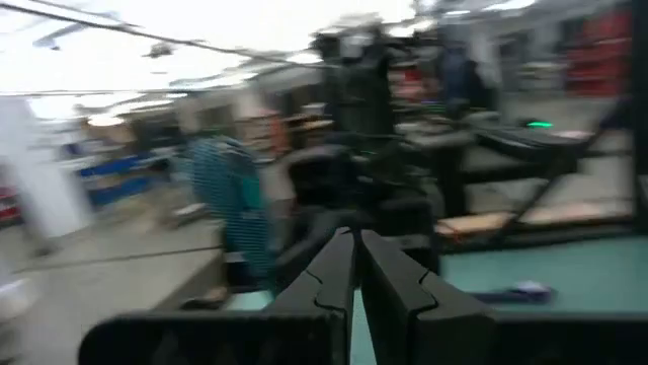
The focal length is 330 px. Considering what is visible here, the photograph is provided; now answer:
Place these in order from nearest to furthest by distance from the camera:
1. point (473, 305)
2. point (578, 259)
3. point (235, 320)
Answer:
point (235, 320) < point (473, 305) < point (578, 259)

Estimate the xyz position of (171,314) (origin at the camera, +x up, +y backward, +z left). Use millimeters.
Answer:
(-14, -34, 16)

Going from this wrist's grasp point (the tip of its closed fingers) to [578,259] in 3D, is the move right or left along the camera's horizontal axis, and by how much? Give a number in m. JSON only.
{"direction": "right", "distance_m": 0.471}

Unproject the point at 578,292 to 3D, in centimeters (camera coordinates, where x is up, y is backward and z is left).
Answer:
(-17.6, -53.2, -41.4)

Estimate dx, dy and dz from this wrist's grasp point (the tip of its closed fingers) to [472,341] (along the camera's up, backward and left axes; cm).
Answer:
(0.0, 6.9, -0.8)

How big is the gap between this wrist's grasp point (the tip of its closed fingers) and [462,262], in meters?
0.671

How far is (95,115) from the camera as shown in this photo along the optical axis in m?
4.603

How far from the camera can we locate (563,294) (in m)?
0.535

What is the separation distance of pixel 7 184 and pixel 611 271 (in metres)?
6.201

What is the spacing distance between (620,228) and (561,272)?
212mm

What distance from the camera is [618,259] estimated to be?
59.4 centimetres

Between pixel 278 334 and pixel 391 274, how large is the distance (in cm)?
4.4

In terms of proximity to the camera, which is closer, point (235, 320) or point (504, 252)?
point (235, 320)

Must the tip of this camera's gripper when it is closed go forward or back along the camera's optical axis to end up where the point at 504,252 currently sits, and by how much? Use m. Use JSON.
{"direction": "forward", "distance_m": 0.585}

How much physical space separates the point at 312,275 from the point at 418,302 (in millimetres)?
23

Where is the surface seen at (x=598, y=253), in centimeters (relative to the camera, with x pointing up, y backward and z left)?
(-13.2, -62.0, -52.1)

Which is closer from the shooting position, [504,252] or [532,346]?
[532,346]

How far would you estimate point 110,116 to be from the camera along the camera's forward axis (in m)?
4.617

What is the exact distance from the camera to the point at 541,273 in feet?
1.983

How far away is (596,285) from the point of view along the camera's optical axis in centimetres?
53.9

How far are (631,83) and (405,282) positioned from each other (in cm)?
70.1

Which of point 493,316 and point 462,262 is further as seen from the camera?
point 462,262

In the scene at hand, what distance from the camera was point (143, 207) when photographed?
495.5 cm

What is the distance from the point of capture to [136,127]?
15.473 ft

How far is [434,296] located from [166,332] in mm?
48

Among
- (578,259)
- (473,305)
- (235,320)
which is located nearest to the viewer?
(235,320)

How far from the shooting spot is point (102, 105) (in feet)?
15.069
